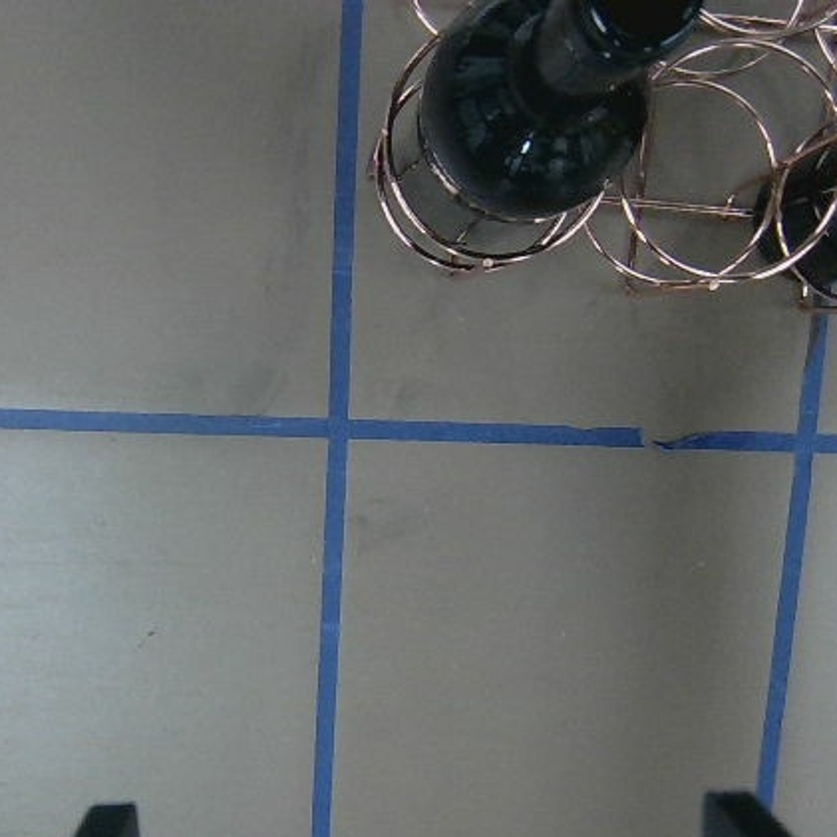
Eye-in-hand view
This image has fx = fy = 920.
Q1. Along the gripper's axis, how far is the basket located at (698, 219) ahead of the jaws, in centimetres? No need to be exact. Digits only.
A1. 30

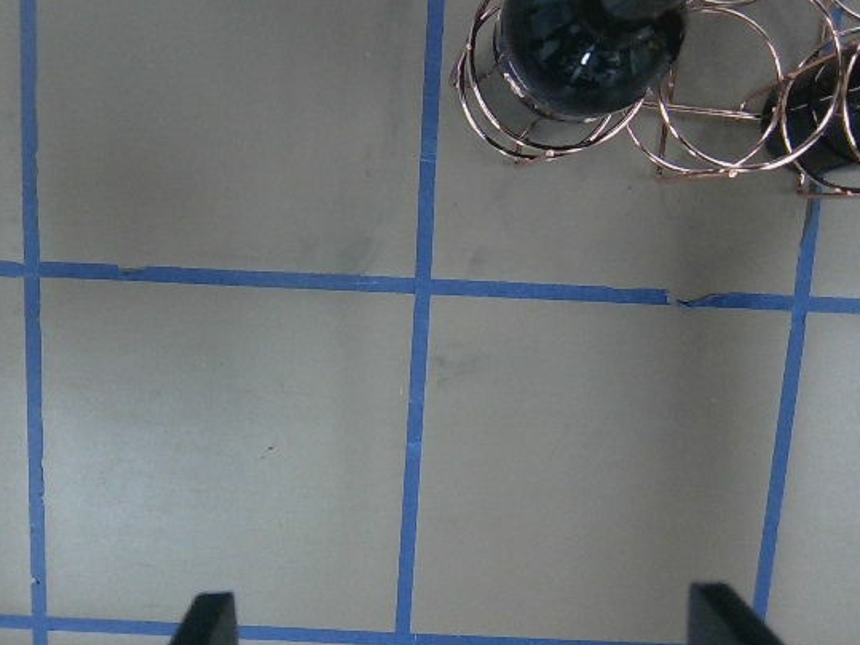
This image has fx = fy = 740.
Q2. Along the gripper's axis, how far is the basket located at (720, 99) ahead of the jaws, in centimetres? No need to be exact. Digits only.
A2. 30

